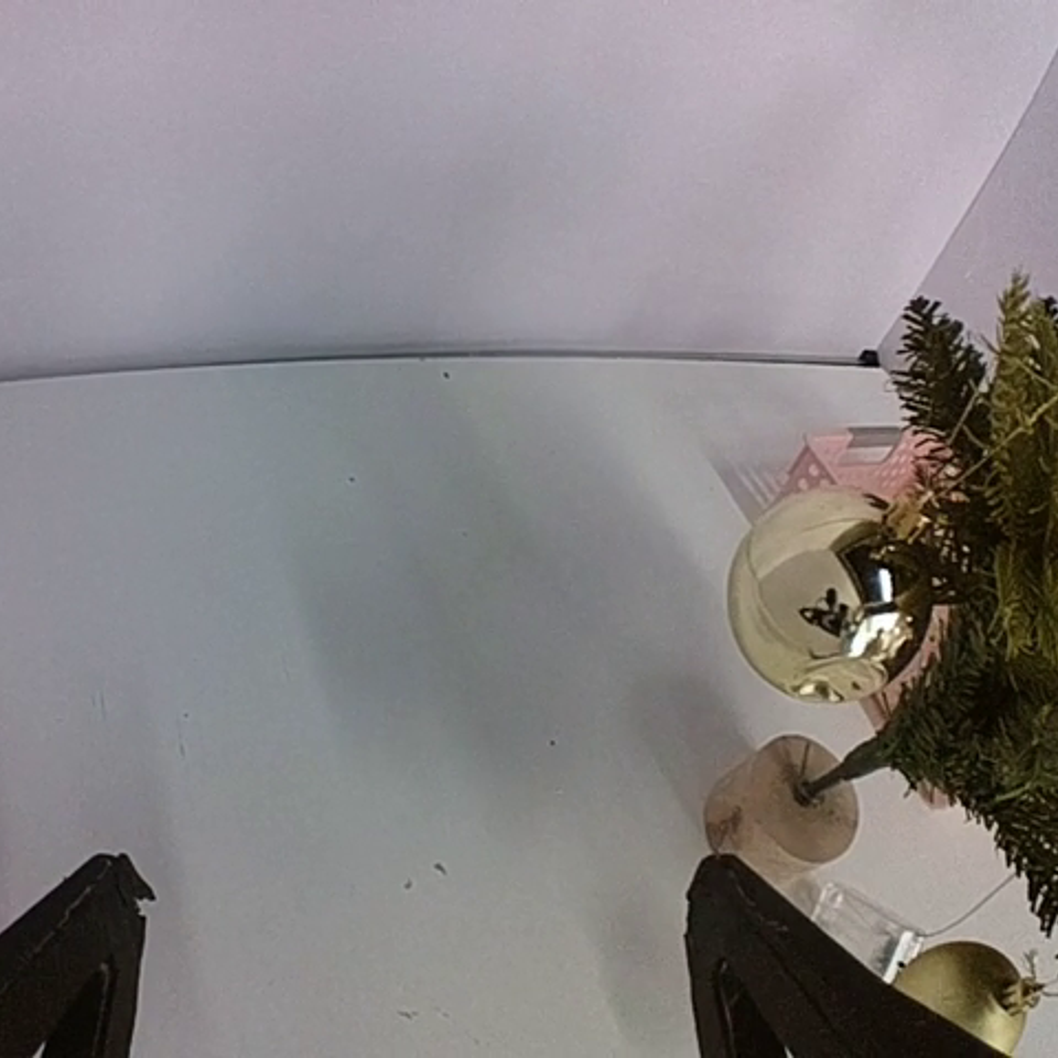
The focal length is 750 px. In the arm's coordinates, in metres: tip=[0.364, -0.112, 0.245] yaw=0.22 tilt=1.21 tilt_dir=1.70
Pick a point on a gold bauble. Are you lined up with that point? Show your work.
Gold bauble: at (829, 594)
Where the gripper would land if it went straight down: (283, 1023)
Error right in the image ≈ 0.108 m
Error up in the image ≈ 0.077 m
Image right, in the arm's axes = (cos(yaw), sin(yaw)) = (cos(0.22), sin(0.22)) = (0.976, 0.218)
Image up, in the arm's axes = (-sin(yaw), cos(yaw)) = (-0.218, 0.976)
Move = error right × image right + error up × image up = 0.108 × (0.976, 0.218) + 0.077 × (-0.218, 0.976) = (0.089, 0.099) m
Target = tip + move = (0.364, -0.112) + (0.089, 0.099) = (0.453, -0.013) m
Distance to move = √(0.089² + 0.099²) = 0.133 m
Lined up (within 0.02 m)? 0.133 ≥ 0.02, so no
